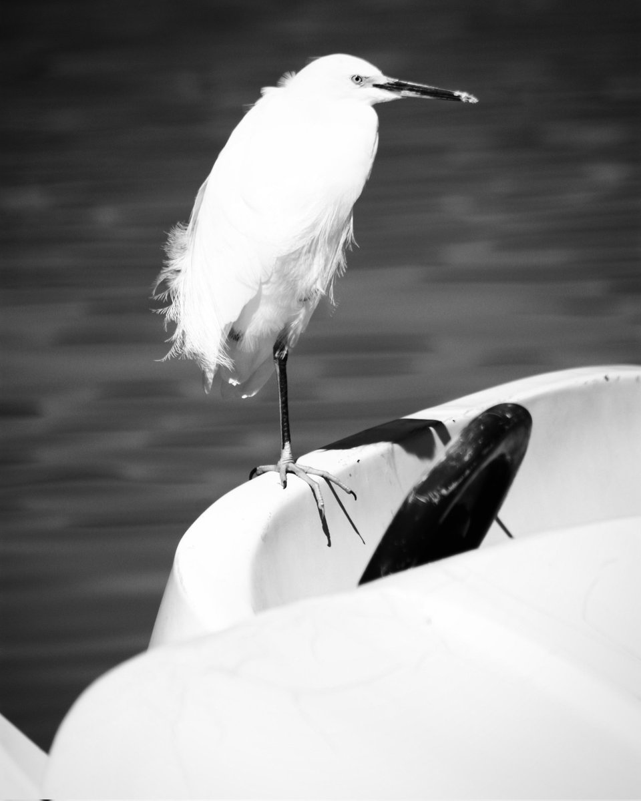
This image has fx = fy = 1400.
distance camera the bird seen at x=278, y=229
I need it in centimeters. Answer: 113
